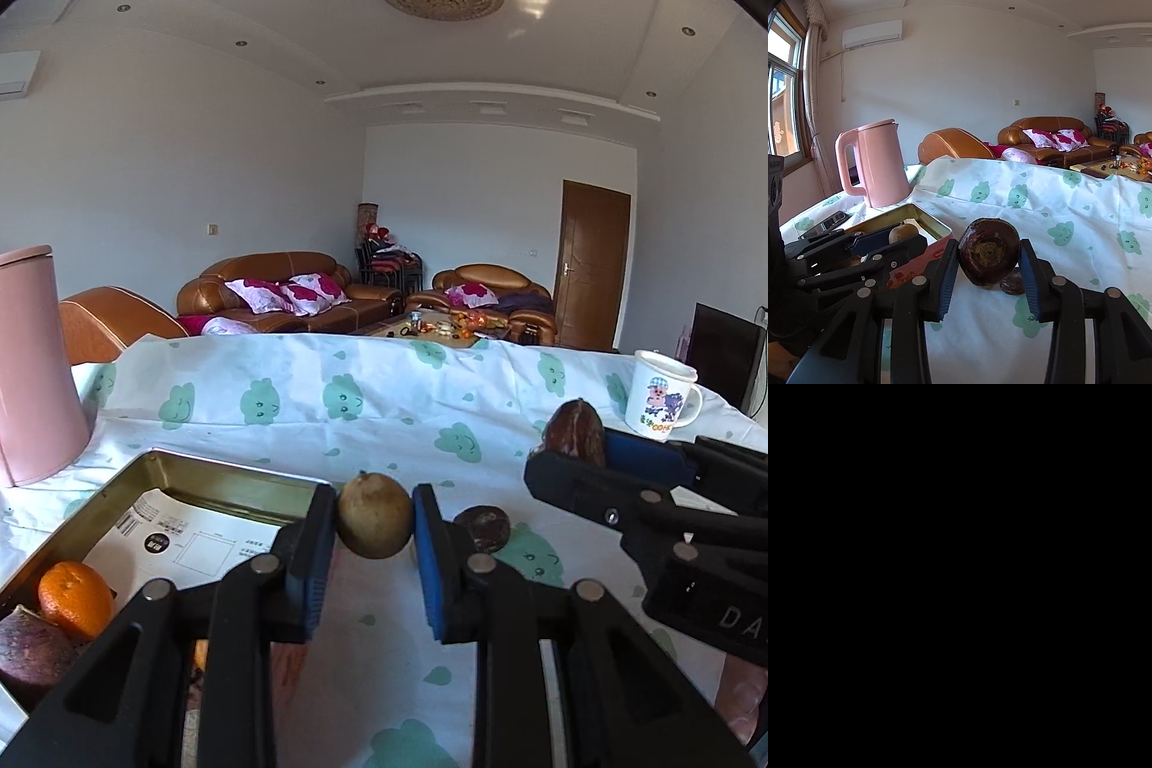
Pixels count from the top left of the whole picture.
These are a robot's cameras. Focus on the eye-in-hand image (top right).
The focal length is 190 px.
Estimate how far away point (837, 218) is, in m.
0.367
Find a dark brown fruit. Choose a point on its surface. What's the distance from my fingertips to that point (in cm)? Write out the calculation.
Where the fingertips would meet: pixel (989, 248), depth ≈ 12.9 cm
Dark brown fruit: pixel (989, 260), depth ≈ 10.4 cm
Ahead = object depth − fingertip depth = 10.4 − 12.9 = -2.5 cm
Right of the fingertips ≈ 0.0 cm
Down from the fingertips ≈ 0.1 cm
Distance = √(ahead² + right² + down²) = √((-2.5)² + 0.0² + 0.1²) = 2.5 cm
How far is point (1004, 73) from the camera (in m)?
2.482
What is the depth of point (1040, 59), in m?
2.647
